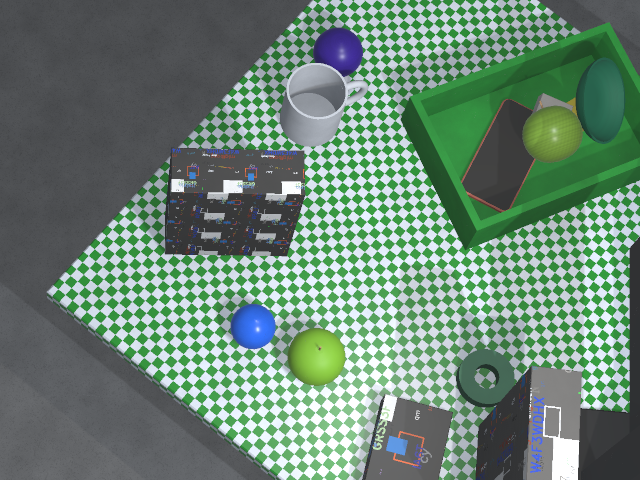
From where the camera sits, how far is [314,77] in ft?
7.243

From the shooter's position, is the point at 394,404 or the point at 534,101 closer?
the point at 394,404

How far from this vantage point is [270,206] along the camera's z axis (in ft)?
6.571

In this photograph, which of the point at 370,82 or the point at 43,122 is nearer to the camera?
the point at 370,82

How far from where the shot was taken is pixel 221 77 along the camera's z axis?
2.969 meters

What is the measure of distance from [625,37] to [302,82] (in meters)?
1.065

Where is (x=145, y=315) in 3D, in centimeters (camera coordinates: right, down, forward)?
(-22.0, 9.5, 212.6)

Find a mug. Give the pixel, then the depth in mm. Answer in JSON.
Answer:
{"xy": [316, 103], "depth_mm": 2249}

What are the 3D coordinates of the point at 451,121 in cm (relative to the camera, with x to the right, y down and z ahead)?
(17.6, -15.9, 226.4)

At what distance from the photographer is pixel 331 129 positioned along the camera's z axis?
2.198 meters

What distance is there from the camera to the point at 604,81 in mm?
2232

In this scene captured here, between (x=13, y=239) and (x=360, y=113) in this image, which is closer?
(x=360, y=113)

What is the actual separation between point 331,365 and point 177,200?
286mm

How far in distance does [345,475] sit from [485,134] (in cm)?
50.2

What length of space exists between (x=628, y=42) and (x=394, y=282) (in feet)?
3.624

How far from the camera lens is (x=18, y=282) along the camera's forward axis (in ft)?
9.183

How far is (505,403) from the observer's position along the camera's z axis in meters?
1.978

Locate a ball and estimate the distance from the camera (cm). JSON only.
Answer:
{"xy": [253, 326], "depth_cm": 207.9}

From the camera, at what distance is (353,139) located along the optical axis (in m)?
2.242
